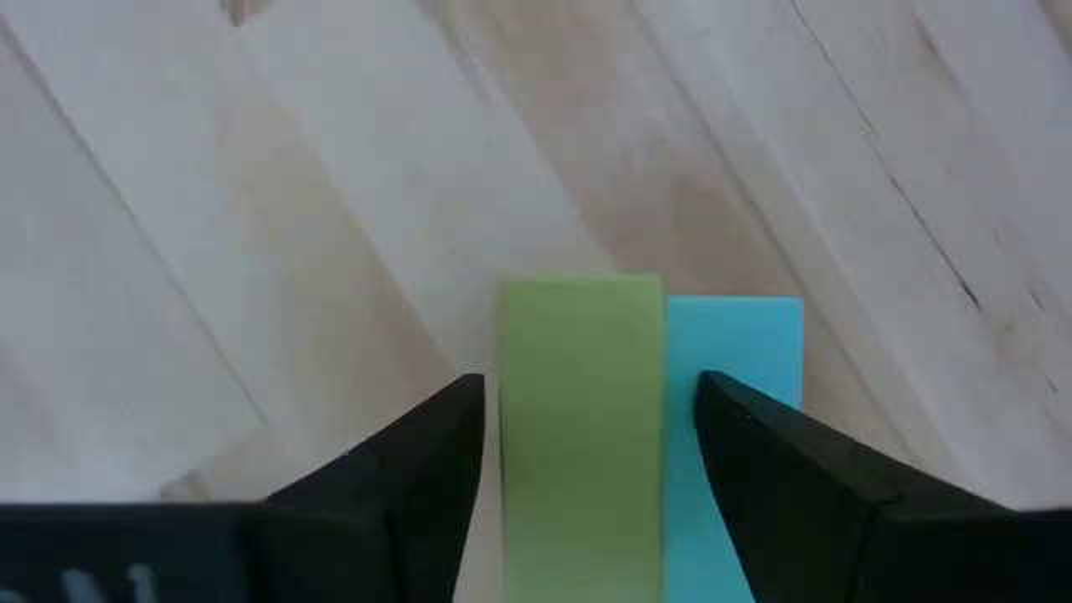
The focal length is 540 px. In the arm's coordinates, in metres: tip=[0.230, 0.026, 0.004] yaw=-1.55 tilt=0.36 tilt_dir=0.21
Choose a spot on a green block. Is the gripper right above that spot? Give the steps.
Green block: at (582, 402)
Going straight down, the gripper lands at: (596, 398)
Gap right in the picture ≈ -0.003 m
Gap up in the picture ≈ 0.001 m
Picture right, in the arm's axes = (cos(yaw), sin(yaw)) = (cos(-1.55), sin(-1.55)) = (0.021, -1.000)
Picture up, in the arm's axes = (-sin(yaw), cos(yaw)) = (1.000, 0.021)
Move = gap right * picture right + gap up * picture up = -0.003 * (0.021, -1.000) + 0.001 * (1.000, 0.021) = (0.001, 0.003) m
Goal = tip + move = (0.230, 0.026) + (0.001, 0.003) = (0.231, 0.029) m
Distance to move = sqrt(0.001^2 + 0.003^2) = 0.003 m
Lined up (within 0.02 m)? 0.003 < 0.02, so yes
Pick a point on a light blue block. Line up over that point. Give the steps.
Light blue block: at (737, 342)
Going straight down, the gripper lands at: (596, 398)
Gap right in the picture ≈ 0.027 m
Gap up in the picture ≈ 0.011 m
Picture right, in the arm's axes = (cos(yaw), sin(yaw)) = (cos(-1.55), sin(-1.55)) = (0.021, -1.000)
Picture up, in the arm's axes = (-sin(yaw), cos(yaw)) = (1.000, 0.021)
Move = gap right * picture right + gap up * picture up = 0.027 * (0.021, -1.000) + 0.011 * (1.000, 0.021) = (0.012, -0.027) m
Goal = tip + move = (0.230, 0.026) + (0.012, -0.027) = (0.242, -0.001) m
Distance to move = sqrt(0.012^2 + (-0.027)^2) = 0.030 m
Lined up before moving (within 0.02 m)? 0.030 >= 0.02, so no
